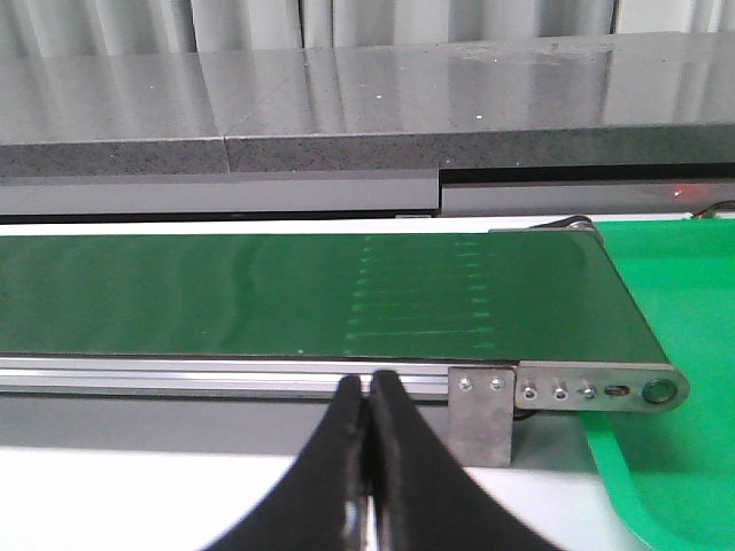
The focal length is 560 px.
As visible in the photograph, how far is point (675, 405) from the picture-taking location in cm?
27.7

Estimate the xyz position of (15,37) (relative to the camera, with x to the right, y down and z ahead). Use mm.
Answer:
(-677, -430, 1075)

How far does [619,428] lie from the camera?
0.326 m

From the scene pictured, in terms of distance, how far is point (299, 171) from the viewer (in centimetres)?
57.9

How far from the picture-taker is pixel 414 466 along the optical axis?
79mm

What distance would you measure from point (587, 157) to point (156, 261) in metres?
0.403

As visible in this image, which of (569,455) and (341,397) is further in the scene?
(569,455)

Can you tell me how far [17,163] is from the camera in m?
0.601

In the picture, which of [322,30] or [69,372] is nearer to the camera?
[69,372]

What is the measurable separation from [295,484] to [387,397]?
2.9 cm

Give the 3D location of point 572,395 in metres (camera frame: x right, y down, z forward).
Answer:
(0.099, 0.065, 0.279)

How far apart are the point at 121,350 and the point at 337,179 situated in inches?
12.78

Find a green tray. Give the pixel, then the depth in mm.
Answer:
(678, 299), 440 mm

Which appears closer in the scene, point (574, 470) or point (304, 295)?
point (574, 470)

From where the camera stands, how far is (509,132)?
543mm

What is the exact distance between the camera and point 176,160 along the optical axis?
58.4 centimetres

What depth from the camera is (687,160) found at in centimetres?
54.0

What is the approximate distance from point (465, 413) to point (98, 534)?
0.664 ft
